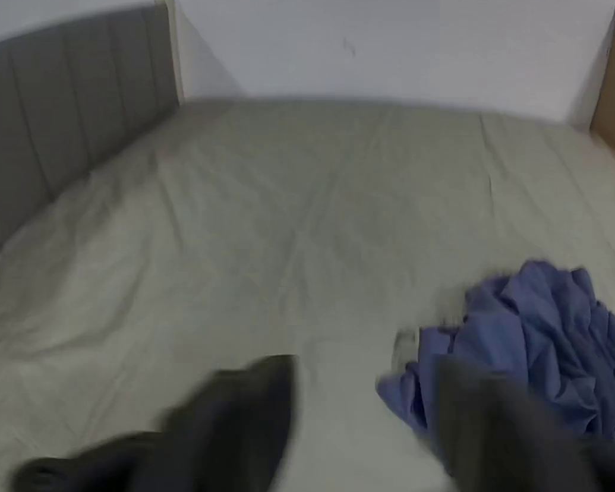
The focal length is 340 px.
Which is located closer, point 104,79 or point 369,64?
point 104,79

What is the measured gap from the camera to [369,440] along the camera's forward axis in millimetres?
256

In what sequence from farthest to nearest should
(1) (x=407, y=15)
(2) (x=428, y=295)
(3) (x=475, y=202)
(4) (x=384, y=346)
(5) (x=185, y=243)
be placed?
1. (1) (x=407, y=15)
2. (3) (x=475, y=202)
3. (5) (x=185, y=243)
4. (2) (x=428, y=295)
5. (4) (x=384, y=346)

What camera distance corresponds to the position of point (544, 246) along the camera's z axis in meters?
0.419

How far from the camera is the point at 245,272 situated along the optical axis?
1.372ft

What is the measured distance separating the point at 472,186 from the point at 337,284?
34.4 cm

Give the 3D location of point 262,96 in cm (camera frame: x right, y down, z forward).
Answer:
(-16.4, -49.9, 106.3)

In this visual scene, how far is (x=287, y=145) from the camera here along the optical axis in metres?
0.707

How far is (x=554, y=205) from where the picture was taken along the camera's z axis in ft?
1.629

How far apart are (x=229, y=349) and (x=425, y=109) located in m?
0.884

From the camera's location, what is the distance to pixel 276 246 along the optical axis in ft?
1.490

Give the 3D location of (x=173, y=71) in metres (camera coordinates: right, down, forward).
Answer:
(-0.464, -0.559, 0.970)

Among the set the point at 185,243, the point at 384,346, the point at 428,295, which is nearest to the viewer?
the point at 384,346

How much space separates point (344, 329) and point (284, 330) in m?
0.063

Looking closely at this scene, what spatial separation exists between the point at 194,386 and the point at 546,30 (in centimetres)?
126.7

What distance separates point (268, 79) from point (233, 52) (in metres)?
0.152

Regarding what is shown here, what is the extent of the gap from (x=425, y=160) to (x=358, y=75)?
50.5 centimetres

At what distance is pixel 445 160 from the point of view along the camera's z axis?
641mm

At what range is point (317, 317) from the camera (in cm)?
36.2

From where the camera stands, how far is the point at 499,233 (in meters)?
0.448

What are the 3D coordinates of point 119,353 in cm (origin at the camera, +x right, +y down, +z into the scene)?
(-20.9, 12.0, 32.8)

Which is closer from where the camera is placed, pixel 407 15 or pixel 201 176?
pixel 201 176

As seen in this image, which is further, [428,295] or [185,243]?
[185,243]
